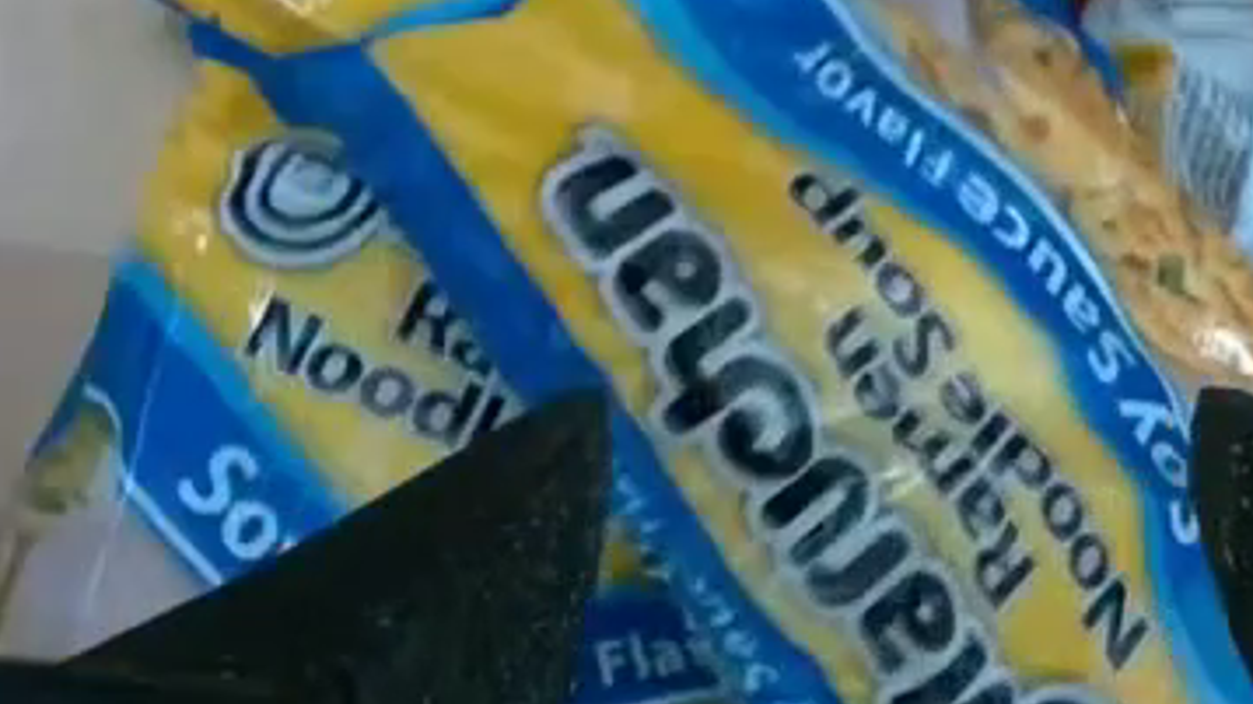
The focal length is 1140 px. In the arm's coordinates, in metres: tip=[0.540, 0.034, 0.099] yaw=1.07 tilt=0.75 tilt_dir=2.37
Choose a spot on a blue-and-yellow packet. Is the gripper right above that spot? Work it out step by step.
Blue-and-yellow packet: pixel (852, 394)
Where the gripper would land: (833, 465)
Error right in the image ≈ 0.003 m
Error up in the image ≈ 0.009 m
Image right, in the arm's axes = (cos(yaw), sin(yaw)) = (cos(1.07), sin(1.07)) = (0.480, 0.877)
Image up, in the arm's axes = (-sin(yaw), cos(yaw)) = (-0.877, 0.480)
Move = error right · image right + error up · image up = 0.003 · (0.480, 0.877) + 0.009 · (-0.877, 0.480) = (-0.006, 0.007) m
New position = tip + move = (0.540, 0.034) + (-0.006, 0.007) = (0.534, 0.041) m
Distance to move = √((-0.006)² + 0.007²) = 0.009 m
Lined up (within 0.02 m)? 0.009 < 0.02, so yes
